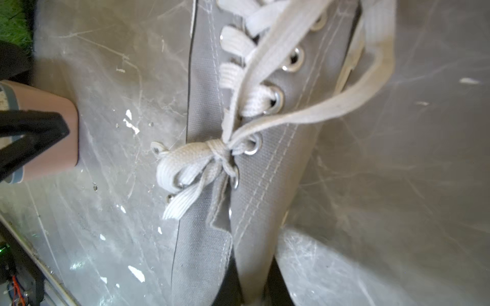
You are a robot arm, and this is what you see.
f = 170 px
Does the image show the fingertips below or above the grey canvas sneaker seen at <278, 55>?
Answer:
The fingertips appear below the grey canvas sneaker seen at <278, 55> in the image.
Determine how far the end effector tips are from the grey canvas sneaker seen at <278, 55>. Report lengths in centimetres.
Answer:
Estimated at 9.2 centimeters.
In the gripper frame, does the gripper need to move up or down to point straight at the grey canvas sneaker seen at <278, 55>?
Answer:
Go up.
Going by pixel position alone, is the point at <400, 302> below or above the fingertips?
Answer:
The point at <400, 302> appears below the fingertips in the picture.
